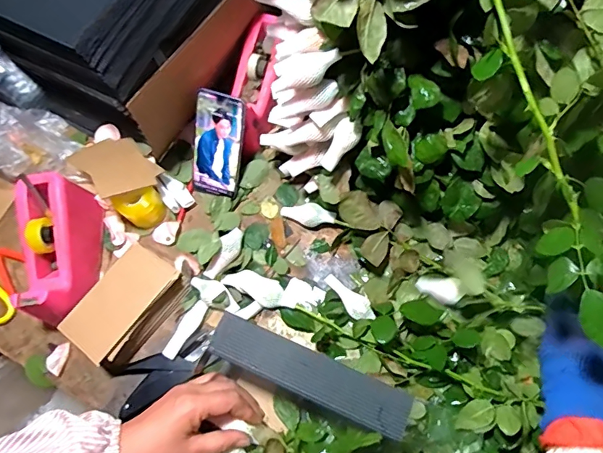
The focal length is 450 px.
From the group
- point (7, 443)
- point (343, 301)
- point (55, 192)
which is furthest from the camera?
point (55, 192)

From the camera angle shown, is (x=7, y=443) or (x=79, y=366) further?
(x=79, y=366)

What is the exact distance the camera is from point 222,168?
703mm

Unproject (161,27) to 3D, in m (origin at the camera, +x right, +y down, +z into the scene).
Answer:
(-0.194, -0.275, 0.635)

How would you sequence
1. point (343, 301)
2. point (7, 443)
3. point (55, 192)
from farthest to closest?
point (55, 192) → point (343, 301) → point (7, 443)

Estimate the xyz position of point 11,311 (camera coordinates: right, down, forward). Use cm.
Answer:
(-43.1, 12.6, 69.6)

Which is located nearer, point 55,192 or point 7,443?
point 7,443

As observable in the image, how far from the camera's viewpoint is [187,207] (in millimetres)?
726

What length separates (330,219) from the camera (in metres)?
0.673

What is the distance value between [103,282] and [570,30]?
63.7 cm

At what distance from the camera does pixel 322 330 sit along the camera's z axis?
59.7cm

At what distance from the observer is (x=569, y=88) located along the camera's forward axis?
36.2 cm

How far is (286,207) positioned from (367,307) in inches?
8.02

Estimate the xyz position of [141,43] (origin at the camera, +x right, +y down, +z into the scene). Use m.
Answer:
(-0.219, -0.252, 0.632)

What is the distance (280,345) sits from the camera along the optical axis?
1.519ft

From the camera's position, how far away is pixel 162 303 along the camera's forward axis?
653 mm

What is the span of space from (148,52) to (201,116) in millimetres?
109

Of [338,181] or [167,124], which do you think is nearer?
[338,181]

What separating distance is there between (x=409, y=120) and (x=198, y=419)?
1.340 ft

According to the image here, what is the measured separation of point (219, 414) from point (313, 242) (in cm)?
29.3

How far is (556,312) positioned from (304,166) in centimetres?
36.1

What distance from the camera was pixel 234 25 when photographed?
66.1cm

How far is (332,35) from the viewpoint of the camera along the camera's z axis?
45.2cm
